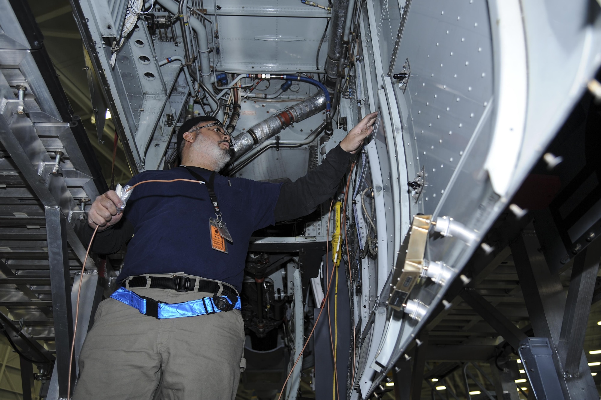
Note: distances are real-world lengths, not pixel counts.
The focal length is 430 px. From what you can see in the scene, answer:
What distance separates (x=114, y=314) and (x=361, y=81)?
7.70ft

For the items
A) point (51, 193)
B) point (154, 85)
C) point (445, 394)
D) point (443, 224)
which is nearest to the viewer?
point (443, 224)

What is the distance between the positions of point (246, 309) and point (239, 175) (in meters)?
1.62

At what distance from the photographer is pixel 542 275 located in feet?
9.18

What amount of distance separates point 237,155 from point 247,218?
1554mm

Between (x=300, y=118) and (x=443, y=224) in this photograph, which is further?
(x=300, y=118)

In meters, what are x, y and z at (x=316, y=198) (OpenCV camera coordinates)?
(0.11, -0.01, 3.00)

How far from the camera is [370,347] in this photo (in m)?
2.28

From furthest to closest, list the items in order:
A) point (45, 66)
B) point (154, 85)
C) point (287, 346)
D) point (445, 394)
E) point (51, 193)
point (445, 394) > point (287, 346) > point (154, 85) > point (51, 193) > point (45, 66)

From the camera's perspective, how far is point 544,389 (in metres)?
2.43

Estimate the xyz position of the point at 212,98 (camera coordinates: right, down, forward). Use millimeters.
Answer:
(-914, -1056, 4469)

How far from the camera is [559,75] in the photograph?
39.8 inches

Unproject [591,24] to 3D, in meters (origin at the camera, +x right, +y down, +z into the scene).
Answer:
(0.64, -0.38, 0.94)

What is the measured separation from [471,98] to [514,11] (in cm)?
34

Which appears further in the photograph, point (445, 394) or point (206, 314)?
point (445, 394)

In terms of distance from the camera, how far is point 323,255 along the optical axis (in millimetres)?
4176

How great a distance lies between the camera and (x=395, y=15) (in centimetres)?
252

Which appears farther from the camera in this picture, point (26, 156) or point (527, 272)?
point (527, 272)

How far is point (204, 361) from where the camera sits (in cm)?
227

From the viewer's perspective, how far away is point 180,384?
2.19 meters

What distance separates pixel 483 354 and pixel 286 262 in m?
3.16

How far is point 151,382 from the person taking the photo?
2230 millimetres

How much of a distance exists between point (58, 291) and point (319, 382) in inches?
84.4
